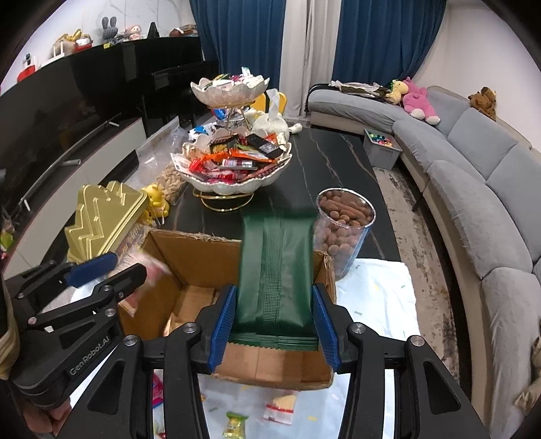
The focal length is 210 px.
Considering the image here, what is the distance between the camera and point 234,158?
1.364 ft

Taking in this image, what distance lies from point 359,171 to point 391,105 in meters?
1.58

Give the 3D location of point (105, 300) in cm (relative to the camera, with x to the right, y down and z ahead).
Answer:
(-10.1, 4.1, 9.0)

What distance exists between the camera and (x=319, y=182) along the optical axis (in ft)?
1.89

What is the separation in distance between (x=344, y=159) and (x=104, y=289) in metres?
0.76

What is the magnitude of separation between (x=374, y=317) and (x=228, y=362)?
256 millimetres

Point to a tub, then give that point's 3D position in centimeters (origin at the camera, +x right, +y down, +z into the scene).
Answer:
(101, 220), at (-30.0, -2.2, 27.1)

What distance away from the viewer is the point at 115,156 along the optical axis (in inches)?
41.77

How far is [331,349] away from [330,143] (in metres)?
0.83

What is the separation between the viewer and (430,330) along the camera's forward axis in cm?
63.8

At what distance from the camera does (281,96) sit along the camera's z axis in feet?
3.23

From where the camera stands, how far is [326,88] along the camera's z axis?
5.220 ft

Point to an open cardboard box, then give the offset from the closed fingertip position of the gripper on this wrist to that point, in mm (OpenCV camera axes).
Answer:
(270, 368), offset (-5, 165, 132)

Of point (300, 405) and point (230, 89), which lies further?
point (230, 89)

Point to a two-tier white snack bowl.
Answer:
(233, 182)

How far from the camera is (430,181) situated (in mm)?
913

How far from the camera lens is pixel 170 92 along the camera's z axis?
54.45 inches

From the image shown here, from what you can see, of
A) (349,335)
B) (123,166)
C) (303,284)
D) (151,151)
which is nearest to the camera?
(349,335)

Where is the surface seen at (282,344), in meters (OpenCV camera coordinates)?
(0.005, 0.064, 0.107)

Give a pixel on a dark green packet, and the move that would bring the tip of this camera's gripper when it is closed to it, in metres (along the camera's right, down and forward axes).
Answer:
[276,266], offset (0.000, -0.018, -0.015)

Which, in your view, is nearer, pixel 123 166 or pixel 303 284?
pixel 303 284
